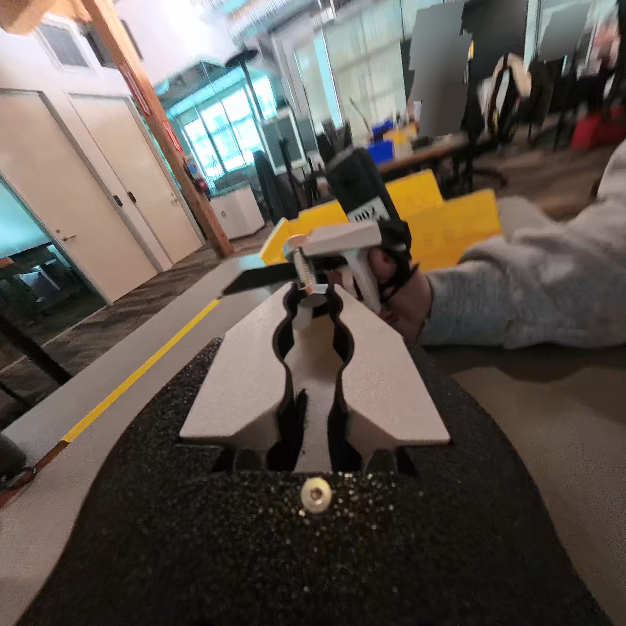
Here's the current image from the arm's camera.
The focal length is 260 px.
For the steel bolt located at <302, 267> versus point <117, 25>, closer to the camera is the steel bolt located at <302, 267>.
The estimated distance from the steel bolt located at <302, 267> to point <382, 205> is 6 inches.
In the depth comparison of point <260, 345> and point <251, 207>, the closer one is point <260, 345>.
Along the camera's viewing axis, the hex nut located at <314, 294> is 6 inches out.
